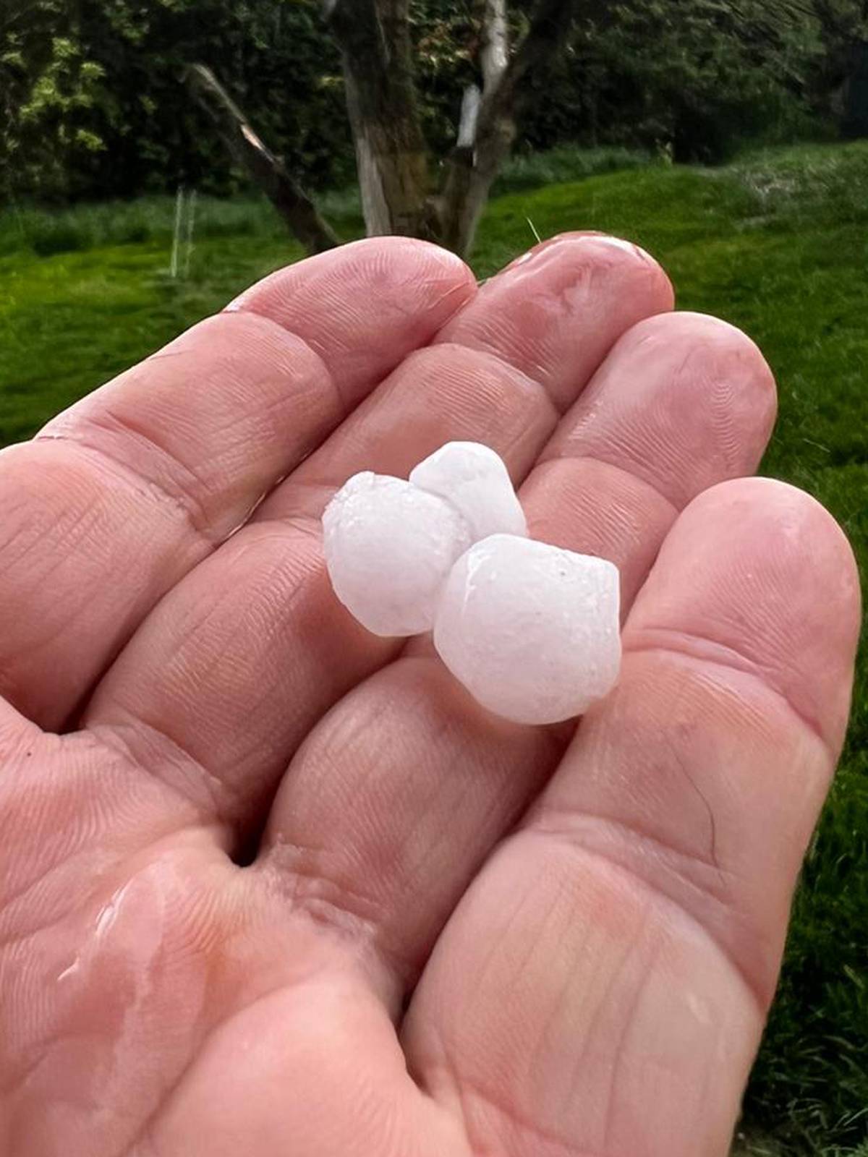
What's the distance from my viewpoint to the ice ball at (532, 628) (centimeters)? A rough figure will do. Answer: About 12 centimeters.
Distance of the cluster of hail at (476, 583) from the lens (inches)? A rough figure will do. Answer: About 5 inches.
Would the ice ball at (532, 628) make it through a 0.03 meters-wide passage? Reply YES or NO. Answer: YES.
